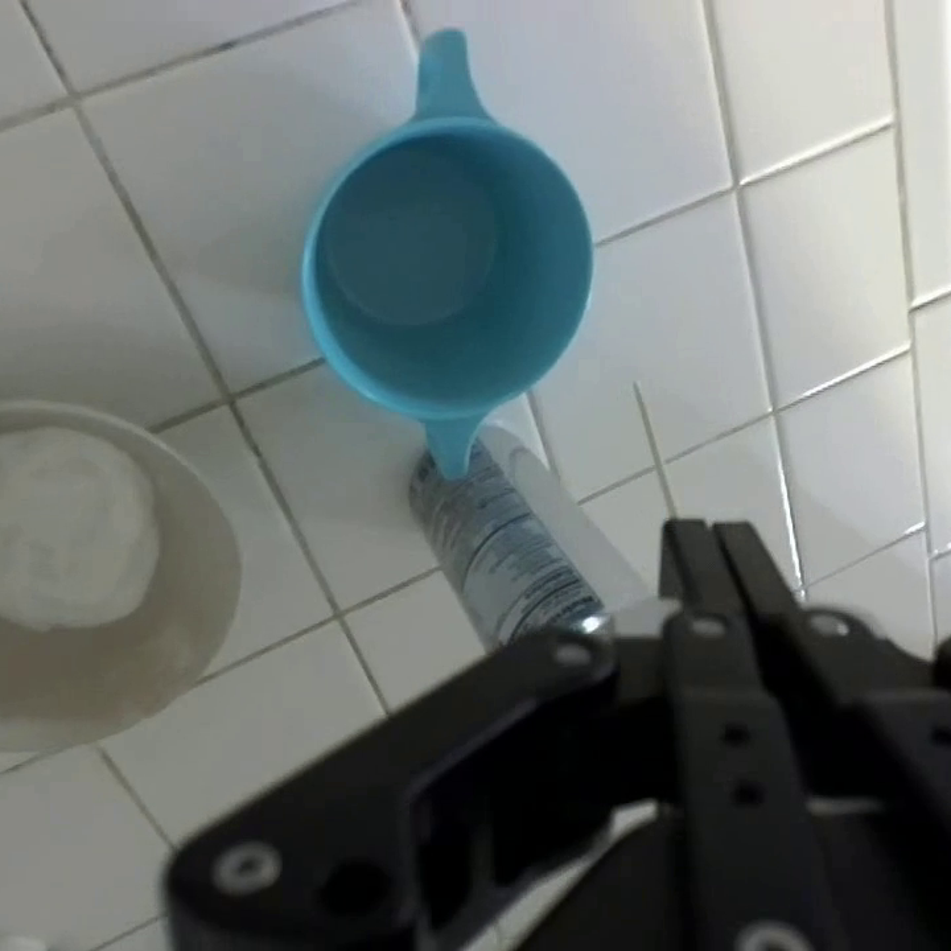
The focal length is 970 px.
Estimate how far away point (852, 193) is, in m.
0.423
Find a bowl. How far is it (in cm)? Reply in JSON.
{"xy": [451, 271], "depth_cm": 37.0}
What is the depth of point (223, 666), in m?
0.413
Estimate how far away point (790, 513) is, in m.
0.486
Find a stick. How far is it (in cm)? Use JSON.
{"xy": [654, 451], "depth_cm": 44.2}
